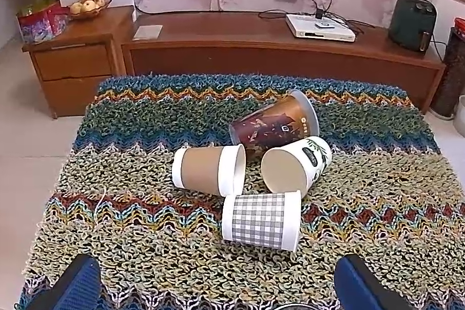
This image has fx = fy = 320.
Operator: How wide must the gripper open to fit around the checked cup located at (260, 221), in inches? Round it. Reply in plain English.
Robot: Side to side, the width of the checked cup located at (260, 221) is about 2 inches.
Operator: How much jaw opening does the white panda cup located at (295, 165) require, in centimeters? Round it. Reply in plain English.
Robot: Side to side, the width of the white panda cup located at (295, 165) is about 7 centimeters.
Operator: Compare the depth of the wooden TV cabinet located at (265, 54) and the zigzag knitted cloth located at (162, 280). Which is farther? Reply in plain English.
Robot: Of the wooden TV cabinet located at (265, 54) and the zigzag knitted cloth located at (162, 280), the one sitting further away is the wooden TV cabinet.
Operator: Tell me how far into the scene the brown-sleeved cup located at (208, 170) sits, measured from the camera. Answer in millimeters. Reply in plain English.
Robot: In camera coordinates, the brown-sleeved cup located at (208, 170) has a depth of 387 millimeters.
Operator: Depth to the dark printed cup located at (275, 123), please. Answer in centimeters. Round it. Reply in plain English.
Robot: The distance from the camera to the dark printed cup located at (275, 123) is 43 centimeters.
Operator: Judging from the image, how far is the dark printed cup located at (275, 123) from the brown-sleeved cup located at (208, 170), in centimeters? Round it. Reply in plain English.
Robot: The 3D distance between the dark printed cup located at (275, 123) and the brown-sleeved cup located at (208, 170) comes to 12 centimeters.
